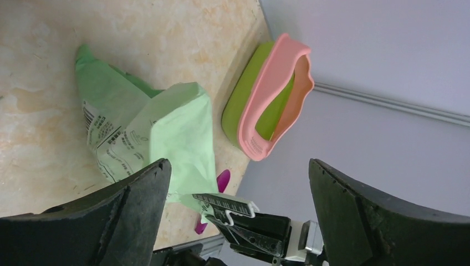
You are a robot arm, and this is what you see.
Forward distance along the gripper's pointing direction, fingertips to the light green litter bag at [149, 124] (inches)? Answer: About 2.4in along the axis.
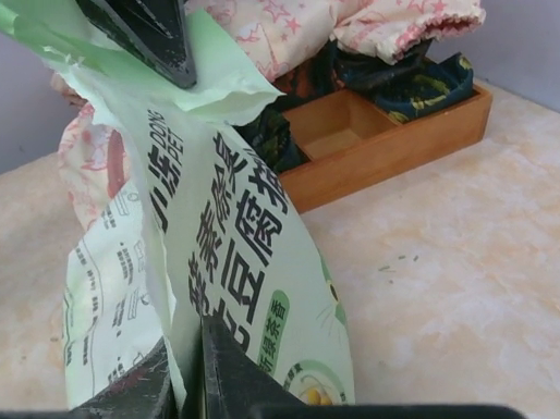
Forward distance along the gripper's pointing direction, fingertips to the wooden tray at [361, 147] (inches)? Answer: About 9.9in along the axis.
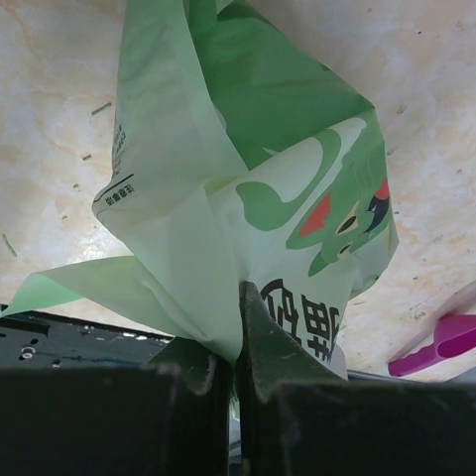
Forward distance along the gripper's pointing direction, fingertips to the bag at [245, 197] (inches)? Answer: About 0.6in along the axis.
